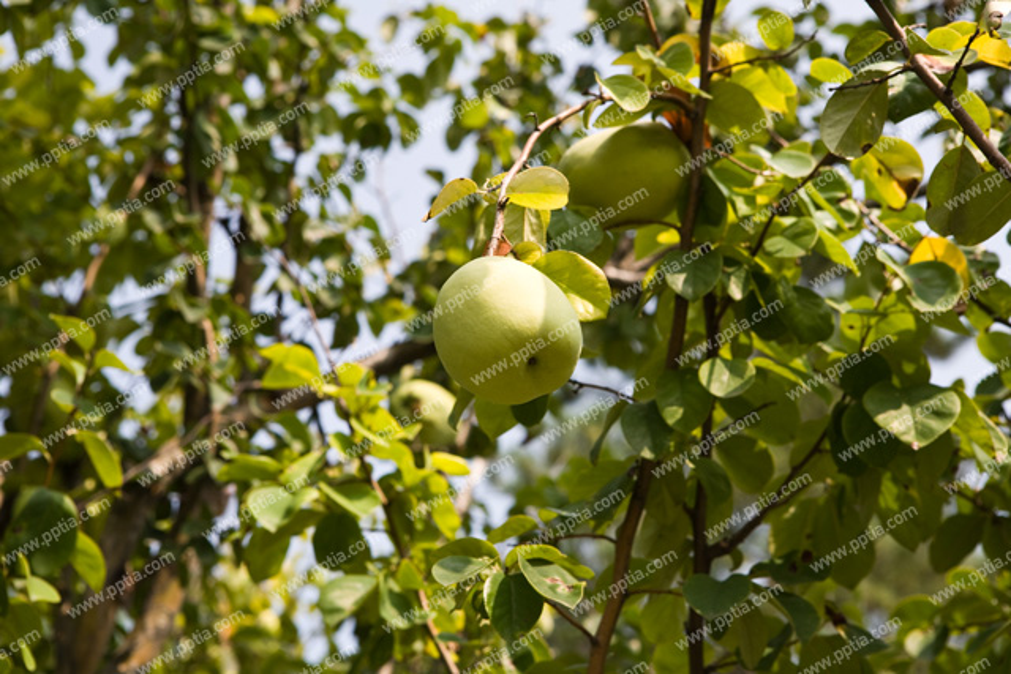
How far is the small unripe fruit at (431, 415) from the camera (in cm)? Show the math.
Edges: (431, 381), (431, 448)
Physical size ≈ 5.0 cm
Apparent size = 448 - 381 = 67 px
Focal length ≈ 3570 px
Distance = focal length × physical size / apparent size = 3570 × 5.0 / 67 = 266.4 cm
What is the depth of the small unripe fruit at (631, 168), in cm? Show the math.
Edges: (557, 167), (686, 166)
Physical size ≈ 7.6 cm
Apparent size = √((686 - 557)² + (167 - 166)²) = 129 px
Distance = focal length × physical size / apparent size = 3570 × 7.6 / 129 = 210.3 cm
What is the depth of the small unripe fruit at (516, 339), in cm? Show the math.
Edges: (432, 332), (582, 333)
Physical size ≈ 7.9 cm
Apparent size = √((582 - 432)² + (333 - 332)²) = 150 px
Distance = focal length × physical size / apparent size = 3570 × 7.9 / 150 = 188.0 cm
